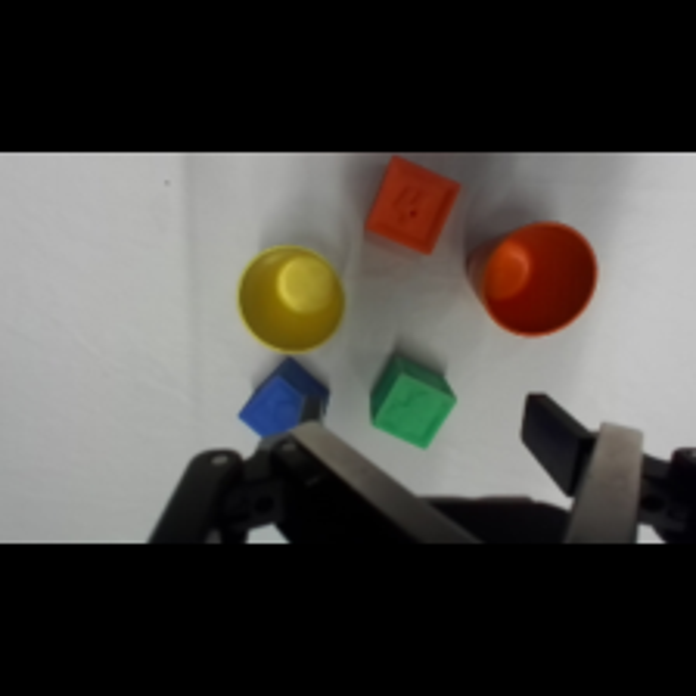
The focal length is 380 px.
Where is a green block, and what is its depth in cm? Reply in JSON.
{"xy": [411, 399], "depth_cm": 32.1}
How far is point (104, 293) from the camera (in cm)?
35.3
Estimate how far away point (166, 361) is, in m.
0.372
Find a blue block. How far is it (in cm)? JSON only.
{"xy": [281, 402], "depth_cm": 32.7}
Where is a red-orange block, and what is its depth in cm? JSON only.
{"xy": [411, 206], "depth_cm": 27.8}
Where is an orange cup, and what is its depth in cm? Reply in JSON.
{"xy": [539, 278], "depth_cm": 32.3}
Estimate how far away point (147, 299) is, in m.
0.354
